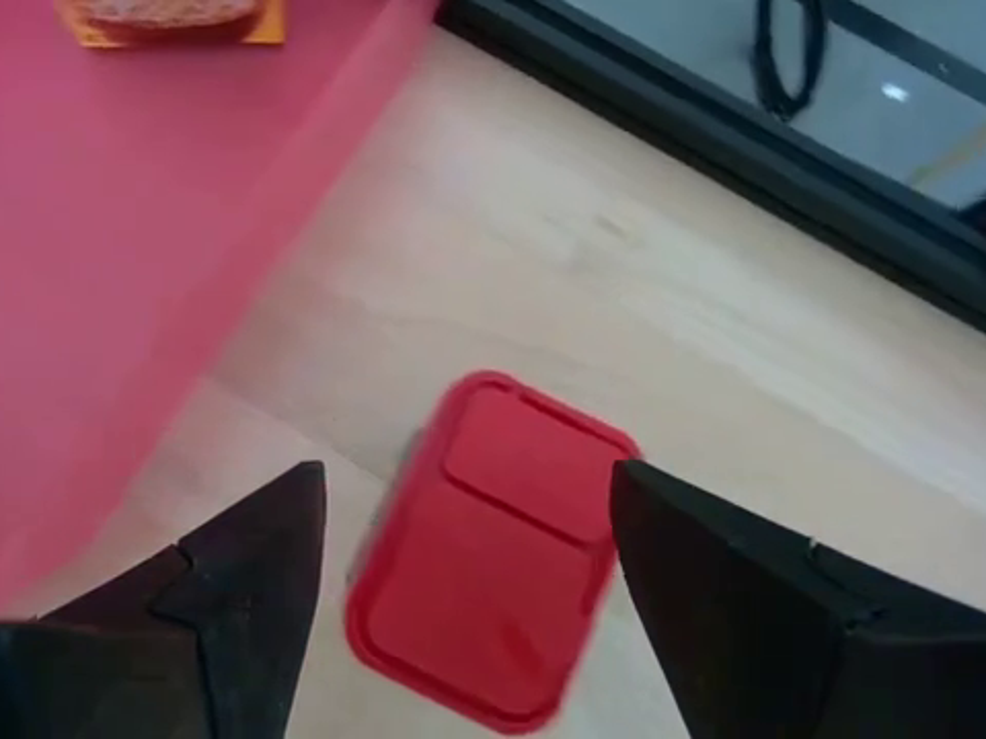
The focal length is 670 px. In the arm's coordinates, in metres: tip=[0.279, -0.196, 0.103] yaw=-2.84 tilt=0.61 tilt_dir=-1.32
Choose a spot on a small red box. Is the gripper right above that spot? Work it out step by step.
Small red box: at (473, 598)
Spot straight below the gripper: (451, 495)
Error right in the picture: about 0.004 m
Error up in the picture: about -0.020 m
Picture right, in the arm's axes = (cos(yaw), sin(yaw)) = (cos(-2.84), sin(-2.84)) = (-0.955, -0.297)
Picture up, in the arm's axes = (-sin(yaw), cos(yaw)) = (0.297, -0.955)
Move = error right * picture right + error up * picture up = 0.004 * (-0.955, -0.297) + (-0.020) * (0.297, -0.955) = (-0.010, 0.018) m
Goal = tip + move = (0.279, -0.196) + (-0.010, 0.018) = (0.269, -0.178) m
Length of the move = sqrt((-0.010)^2 + 0.018^2) = 0.021 m
Lined up (within 0.02 m)? 0.021 >= 0.02, so no
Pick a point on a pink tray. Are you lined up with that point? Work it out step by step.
Pink tray: at (31, 198)
Spot straight below the gripper: (451, 495)
Error right in the picture: about -0.135 m
Error up in the picture: about 0.105 m
Picture right, in the arm's axes = (cos(yaw), sin(yaw)) = (cos(-2.84), sin(-2.84)) = (-0.955, -0.297)
Picture up, in the arm's axes = (-sin(yaw), cos(yaw)) = (0.297, -0.955)
Move = error right * picture right + error up * picture up = -0.135 * (-0.955, -0.297) + 0.105 * (0.297, -0.955) = (0.160, -0.060) m
Goal = tip + move = (0.279, -0.196) + (0.160, -0.060) = (0.439, -0.256) m
Length of the move = sqrt(0.160^2 + (-0.060)^2) = 0.171 m
Lined up (within 0.02 m)? 0.171 >= 0.02, so no
